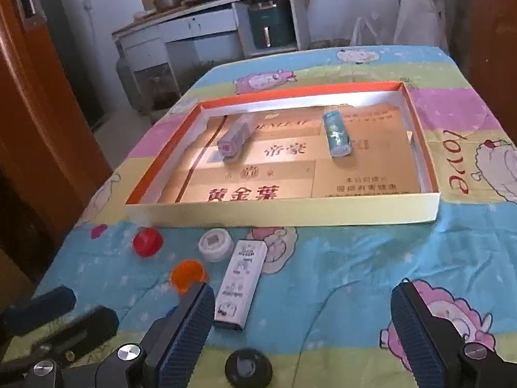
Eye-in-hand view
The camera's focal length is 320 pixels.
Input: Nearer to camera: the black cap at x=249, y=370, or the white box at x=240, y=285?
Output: black cap
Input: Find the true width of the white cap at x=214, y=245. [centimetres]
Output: 3.0
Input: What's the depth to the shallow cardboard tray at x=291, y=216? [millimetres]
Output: 271
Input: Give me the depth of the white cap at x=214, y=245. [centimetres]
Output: 26.3
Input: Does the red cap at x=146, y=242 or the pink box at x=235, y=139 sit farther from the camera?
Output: pink box
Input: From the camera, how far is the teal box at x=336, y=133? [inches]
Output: 13.6
